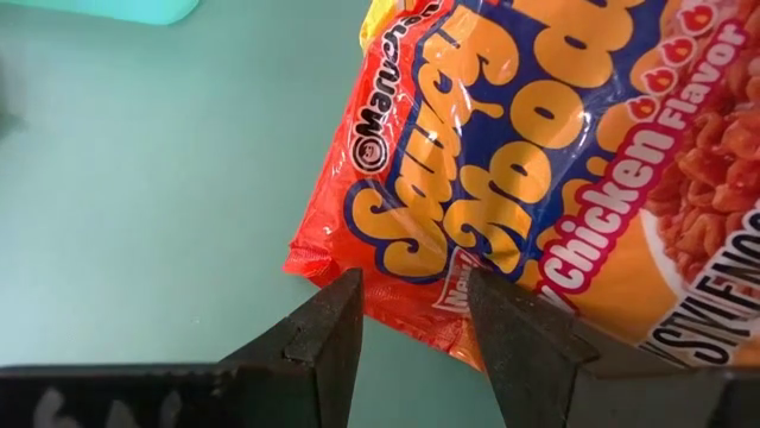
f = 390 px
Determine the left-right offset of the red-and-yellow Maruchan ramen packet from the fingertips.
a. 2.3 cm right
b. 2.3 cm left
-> a.
